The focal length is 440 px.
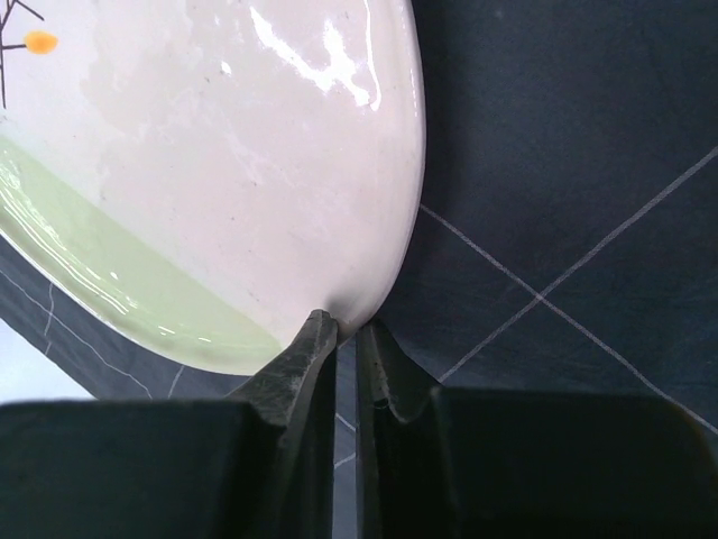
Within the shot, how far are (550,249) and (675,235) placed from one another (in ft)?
0.093

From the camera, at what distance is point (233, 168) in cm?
14.1

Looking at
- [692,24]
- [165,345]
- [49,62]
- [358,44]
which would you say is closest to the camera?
[692,24]

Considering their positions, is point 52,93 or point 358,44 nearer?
point 358,44

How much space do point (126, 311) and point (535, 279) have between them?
173 millimetres

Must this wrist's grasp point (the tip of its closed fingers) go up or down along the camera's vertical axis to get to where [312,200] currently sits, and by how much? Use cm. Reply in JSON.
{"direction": "up", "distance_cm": 3.9}

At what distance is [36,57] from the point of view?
0.150m

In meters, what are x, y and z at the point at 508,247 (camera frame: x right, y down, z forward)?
(0.043, -0.005, 0.124)

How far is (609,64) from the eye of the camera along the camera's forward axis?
0.095m

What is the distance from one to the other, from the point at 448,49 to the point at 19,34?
0.147m

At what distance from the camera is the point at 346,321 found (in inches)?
5.38

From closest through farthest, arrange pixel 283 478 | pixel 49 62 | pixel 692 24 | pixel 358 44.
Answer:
1. pixel 283 478
2. pixel 692 24
3. pixel 358 44
4. pixel 49 62

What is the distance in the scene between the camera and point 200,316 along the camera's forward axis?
7.31 inches

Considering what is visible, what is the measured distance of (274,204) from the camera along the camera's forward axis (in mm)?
142

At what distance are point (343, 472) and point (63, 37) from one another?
202 millimetres

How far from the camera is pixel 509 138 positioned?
0.362 ft

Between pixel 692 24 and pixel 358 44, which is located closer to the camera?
pixel 692 24

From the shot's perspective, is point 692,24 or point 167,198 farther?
point 167,198

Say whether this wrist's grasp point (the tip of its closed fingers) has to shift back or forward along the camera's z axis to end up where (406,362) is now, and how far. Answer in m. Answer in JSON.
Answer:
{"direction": "back", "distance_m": 0.053}

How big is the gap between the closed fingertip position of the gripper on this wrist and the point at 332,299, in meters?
0.009

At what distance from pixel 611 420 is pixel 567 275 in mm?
98

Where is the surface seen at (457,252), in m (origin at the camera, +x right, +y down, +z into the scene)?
(0.030, -0.004, 0.131)

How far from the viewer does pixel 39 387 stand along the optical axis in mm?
305

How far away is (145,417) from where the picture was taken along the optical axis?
0.103 feet

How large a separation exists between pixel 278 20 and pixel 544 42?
0.065 meters

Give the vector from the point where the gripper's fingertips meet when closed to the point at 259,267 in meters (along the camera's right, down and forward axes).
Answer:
(-0.032, -0.018, 0.009)

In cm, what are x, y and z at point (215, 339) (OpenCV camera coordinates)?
(-6.0, 3.1, 18.8)
